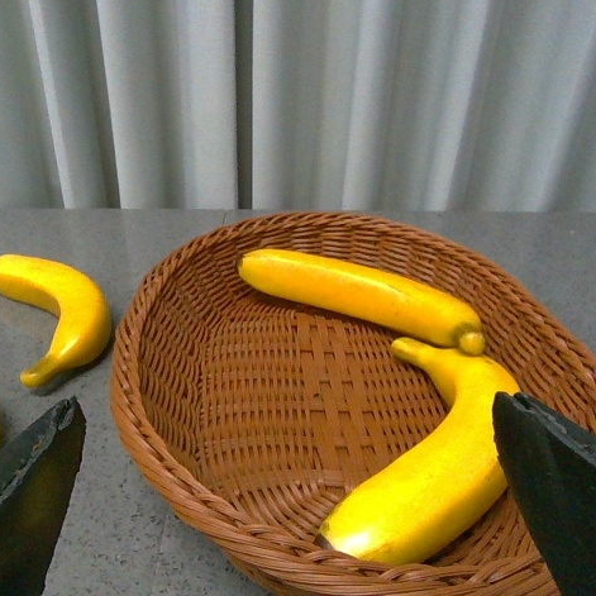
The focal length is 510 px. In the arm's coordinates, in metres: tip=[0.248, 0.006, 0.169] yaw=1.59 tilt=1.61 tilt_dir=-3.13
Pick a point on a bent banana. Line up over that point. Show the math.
Bent banana: pixel (387, 299)
Where the gripper would land: below the picture
Error right in the picture ≈ 0.101 m
Error up in the picture ≈ 0.241 m
Picture right, in the arm's axes = (cos(yaw), sin(yaw)) = (cos(1.59), sin(1.59)) = (-0.019, 1.000)
Picture up, in the arm's axes = (-sin(yaw), cos(yaw)) = (-1.000, -0.019)
Move = error right × picture right + error up × picture up = 0.101 × (-0.019, 1.000) + 0.241 × (-1.000, -0.019) = (-0.243, 0.096) m
Goal = tip + move = (0.248, 0.006) + (-0.243, 0.096) = (0.005, 0.102) m
Distance to move = √((-0.243)² + 0.096²) = 0.261 m
Lined up already (within 0.02 m)? 0.261 ≥ 0.02, so no
